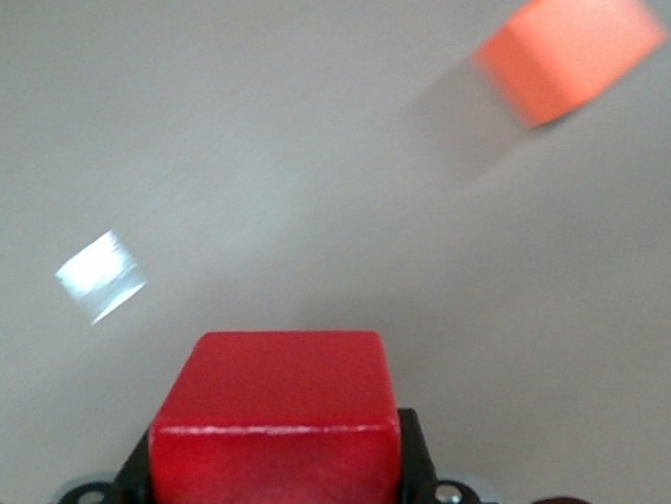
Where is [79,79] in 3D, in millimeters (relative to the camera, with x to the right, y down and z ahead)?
(-120, -81, 277)

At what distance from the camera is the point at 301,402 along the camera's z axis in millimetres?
129

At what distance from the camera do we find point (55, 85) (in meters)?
0.276

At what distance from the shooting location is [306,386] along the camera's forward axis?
0.136 metres

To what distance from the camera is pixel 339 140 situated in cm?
29.5

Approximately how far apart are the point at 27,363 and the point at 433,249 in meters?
0.194

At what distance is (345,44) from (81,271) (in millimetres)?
166

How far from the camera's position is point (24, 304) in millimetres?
271

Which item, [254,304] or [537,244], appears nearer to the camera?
[254,304]

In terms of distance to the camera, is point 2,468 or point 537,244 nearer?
point 2,468

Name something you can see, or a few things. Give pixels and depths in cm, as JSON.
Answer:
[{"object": "red block", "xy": [270, 433], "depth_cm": 12.0}]

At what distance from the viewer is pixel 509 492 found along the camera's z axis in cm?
30.1

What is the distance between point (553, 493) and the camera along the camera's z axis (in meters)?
0.304

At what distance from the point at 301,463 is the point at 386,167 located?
0.648 feet

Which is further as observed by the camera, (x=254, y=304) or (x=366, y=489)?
(x=254, y=304)

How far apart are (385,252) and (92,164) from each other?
14.3 centimetres

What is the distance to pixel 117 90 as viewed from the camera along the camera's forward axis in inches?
11.01

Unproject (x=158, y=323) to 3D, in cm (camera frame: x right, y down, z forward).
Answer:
(-8.1, 3.2, 27.9)
